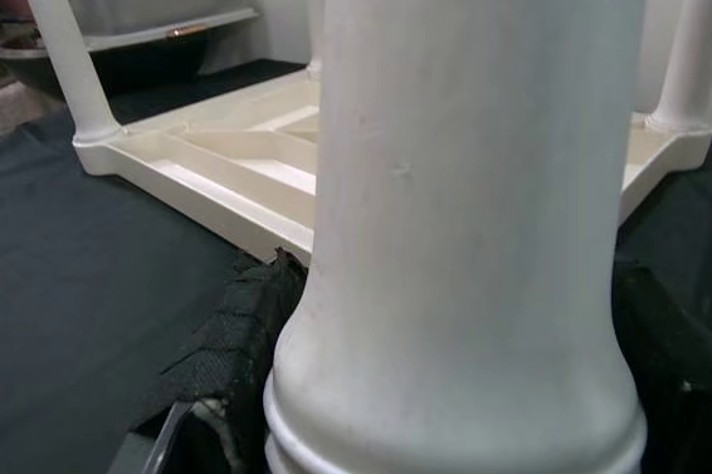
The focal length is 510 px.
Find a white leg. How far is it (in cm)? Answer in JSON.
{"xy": [87, 102], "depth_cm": 54.8}
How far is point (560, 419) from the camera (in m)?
0.057
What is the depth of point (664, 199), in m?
0.427
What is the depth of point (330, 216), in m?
0.062
